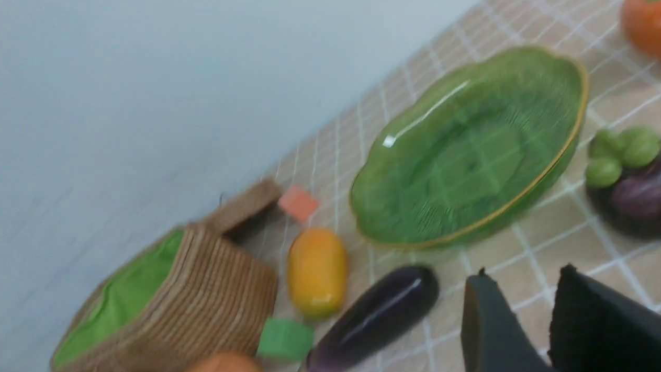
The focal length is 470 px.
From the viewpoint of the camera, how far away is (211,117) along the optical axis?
2.674ft

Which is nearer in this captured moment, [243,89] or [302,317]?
[302,317]

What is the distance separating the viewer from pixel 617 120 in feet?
1.205

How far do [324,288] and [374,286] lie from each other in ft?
0.209

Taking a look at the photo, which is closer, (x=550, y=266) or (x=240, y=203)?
(x=550, y=266)

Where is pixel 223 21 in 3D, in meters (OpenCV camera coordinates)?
(-0.159, -0.246, 0.721)

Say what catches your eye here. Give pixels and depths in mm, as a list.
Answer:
- eggplant [376, 313]: 360 mm

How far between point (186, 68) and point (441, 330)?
58.6 cm

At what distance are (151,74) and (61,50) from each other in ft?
0.408

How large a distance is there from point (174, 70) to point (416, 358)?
1.948 ft

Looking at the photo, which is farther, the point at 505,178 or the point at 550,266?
the point at 505,178

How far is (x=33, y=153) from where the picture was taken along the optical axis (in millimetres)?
801

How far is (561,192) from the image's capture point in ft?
1.182

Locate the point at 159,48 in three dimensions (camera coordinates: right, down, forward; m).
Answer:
(-0.257, -0.206, 0.728)

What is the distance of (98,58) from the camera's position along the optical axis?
723 mm

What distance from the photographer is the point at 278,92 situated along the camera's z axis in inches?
31.60

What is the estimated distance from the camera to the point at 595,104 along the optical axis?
0.394 metres

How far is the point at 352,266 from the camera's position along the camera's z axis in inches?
18.72
